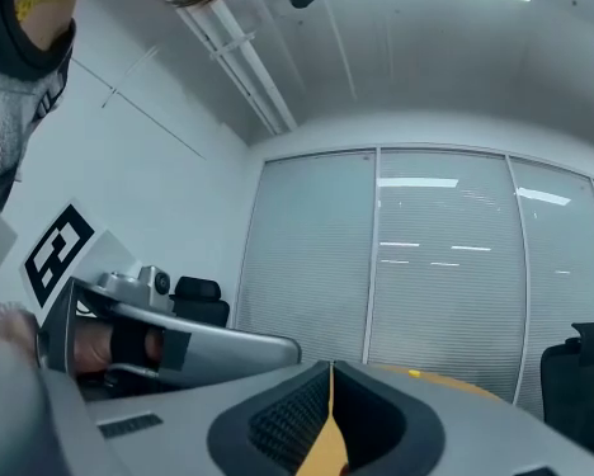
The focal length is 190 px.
Does the spot at pixel 303,329 sit beyond the 2.1 metres mark from the camera? Return a boolean.
Answer:
False
distance from camera to the spot at pixel 419,216 (metres)?
Answer:
1.19 metres.
The spot at pixel 420,253 vs the spot at pixel 428,152: is the first one farther from the camera? Return a boolean.
Answer:
False
